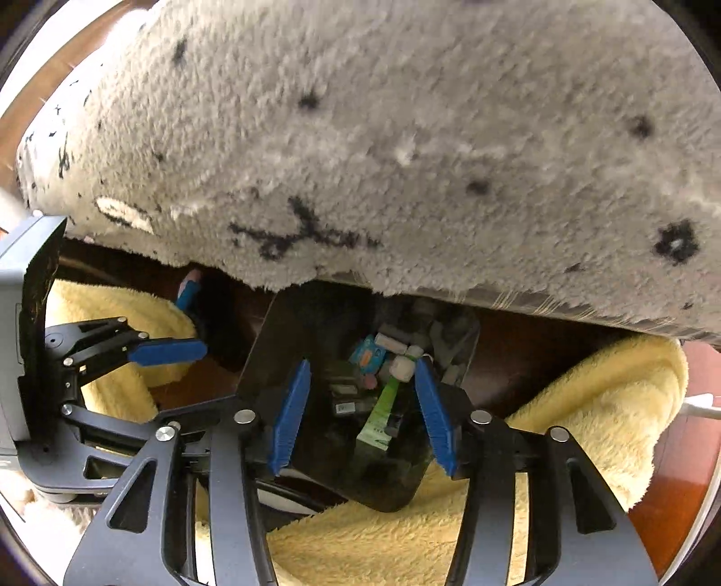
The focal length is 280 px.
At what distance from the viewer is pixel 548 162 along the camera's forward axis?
0.064 m

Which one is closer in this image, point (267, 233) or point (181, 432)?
point (181, 432)

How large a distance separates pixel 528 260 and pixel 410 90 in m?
0.090

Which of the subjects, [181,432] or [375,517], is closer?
[181,432]

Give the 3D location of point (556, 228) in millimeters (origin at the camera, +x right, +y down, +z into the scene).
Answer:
(76, -26, 86)

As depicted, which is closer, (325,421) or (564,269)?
(564,269)

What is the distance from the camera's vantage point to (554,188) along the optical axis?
2.78 inches

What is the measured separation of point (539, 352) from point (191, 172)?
412 millimetres

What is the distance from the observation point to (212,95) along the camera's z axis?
0.072 metres

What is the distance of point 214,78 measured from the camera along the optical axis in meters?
0.065

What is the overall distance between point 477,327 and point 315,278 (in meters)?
0.141

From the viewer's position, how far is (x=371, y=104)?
0.225 ft

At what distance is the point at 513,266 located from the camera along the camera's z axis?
0.388ft

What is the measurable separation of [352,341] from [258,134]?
362mm

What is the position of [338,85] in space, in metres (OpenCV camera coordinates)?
(-0.006, -0.062, 0.065)

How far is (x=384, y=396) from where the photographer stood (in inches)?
15.10

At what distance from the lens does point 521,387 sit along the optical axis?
1.025 ft
